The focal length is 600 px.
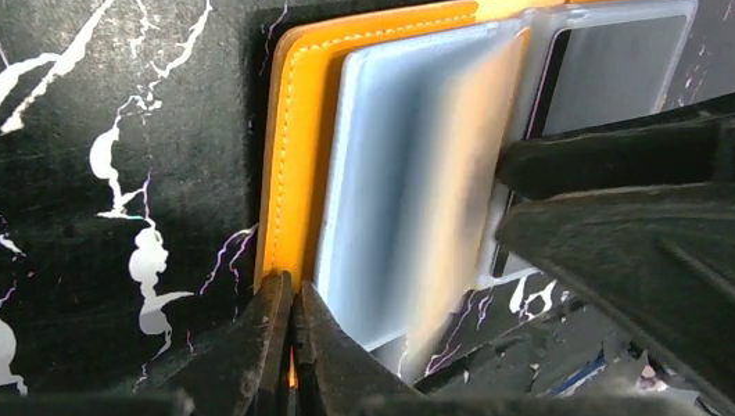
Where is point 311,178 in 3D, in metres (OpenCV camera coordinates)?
(-0.013, -0.007, 0.134)

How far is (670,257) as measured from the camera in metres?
0.146

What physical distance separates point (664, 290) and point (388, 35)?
9.0 centimetres

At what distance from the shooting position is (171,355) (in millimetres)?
138

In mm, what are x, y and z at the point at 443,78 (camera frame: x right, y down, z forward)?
(17, -30, 143)

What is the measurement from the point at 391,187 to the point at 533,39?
0.056 meters

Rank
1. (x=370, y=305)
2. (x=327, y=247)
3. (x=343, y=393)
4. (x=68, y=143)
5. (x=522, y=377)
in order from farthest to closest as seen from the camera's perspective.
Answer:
(x=522, y=377), (x=370, y=305), (x=327, y=247), (x=68, y=143), (x=343, y=393)

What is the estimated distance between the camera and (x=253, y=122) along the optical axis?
12.3cm

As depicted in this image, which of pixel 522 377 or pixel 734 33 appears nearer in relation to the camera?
pixel 734 33

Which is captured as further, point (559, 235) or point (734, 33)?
point (734, 33)

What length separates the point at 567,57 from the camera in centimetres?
16.9

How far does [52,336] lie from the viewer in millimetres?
113

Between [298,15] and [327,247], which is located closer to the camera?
[298,15]

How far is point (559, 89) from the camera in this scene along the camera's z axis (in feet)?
0.570

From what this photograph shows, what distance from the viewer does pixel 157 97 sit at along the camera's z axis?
0.106 m

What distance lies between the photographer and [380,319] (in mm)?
173

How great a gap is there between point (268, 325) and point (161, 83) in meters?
0.048

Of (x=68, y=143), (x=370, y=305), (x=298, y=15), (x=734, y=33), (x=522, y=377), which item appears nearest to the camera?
(x=68, y=143)

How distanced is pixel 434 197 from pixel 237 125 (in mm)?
63

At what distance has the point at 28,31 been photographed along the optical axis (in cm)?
8.6

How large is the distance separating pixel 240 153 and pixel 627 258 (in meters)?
0.095

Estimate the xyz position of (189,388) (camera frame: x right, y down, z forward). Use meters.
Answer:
(-0.023, 0.024, 0.076)
